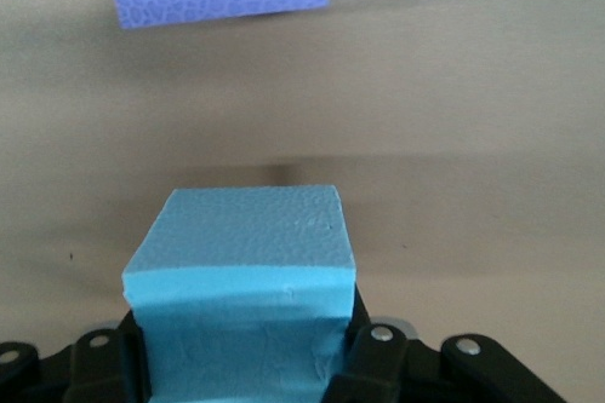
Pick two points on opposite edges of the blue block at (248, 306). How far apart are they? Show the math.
Real size ~ 5.5 cm
Edges: (131, 306), (352, 306)
Size in the image = 352 - 131 = 221 px
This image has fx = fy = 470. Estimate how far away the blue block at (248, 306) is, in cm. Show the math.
Depth = focal length * real size / size in the image = 470 * 5.5 / 221 = 11.7 cm
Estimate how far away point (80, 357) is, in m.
0.11
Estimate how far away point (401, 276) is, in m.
0.21
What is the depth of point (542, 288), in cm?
21.1
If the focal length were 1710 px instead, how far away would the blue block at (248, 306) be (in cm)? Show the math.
Depth = focal length * real size / size in the image = 1710 * 5.5 / 221 = 42.6 cm
